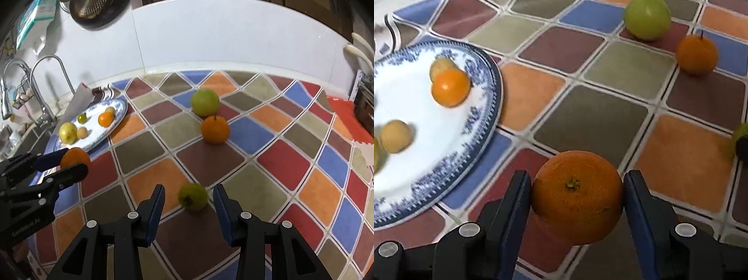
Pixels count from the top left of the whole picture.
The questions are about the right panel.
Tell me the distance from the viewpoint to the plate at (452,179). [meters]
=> 0.169 meters
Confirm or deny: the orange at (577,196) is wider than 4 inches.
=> No
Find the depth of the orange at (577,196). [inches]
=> 4.2 inches
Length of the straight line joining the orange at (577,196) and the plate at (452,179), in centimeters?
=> 10.4 centimeters
